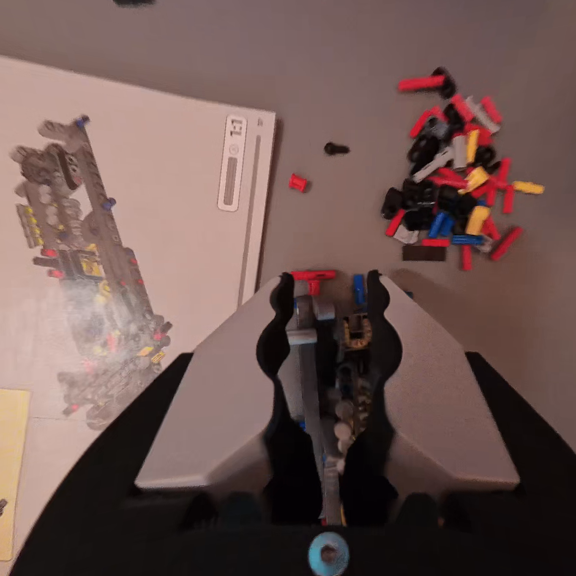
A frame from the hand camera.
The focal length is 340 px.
Measure point (x=58, y=93) to point (x=279, y=118), straight line. (in inches) Answer: about 4.0in
If you stretched a string from point (x=255, y=80) straight to point (x=282, y=438), how long would it be? (in inches) Answer: about 7.1in
distance from camera to point (x=58, y=93)? (in inches) Answer: about 7.2in
Find the distance between point (x=229, y=218) and the camera. (in inches) Answer: about 7.2in
depth from camera for point (x=255, y=80)
(in inches) Answer: about 7.4in
What's the depth to point (x=133, y=281)? (in inches) Answer: about 7.1in
between point (x=279, y=118) and point (x=282, y=438) which is further from camera Answer: point (x=279, y=118)
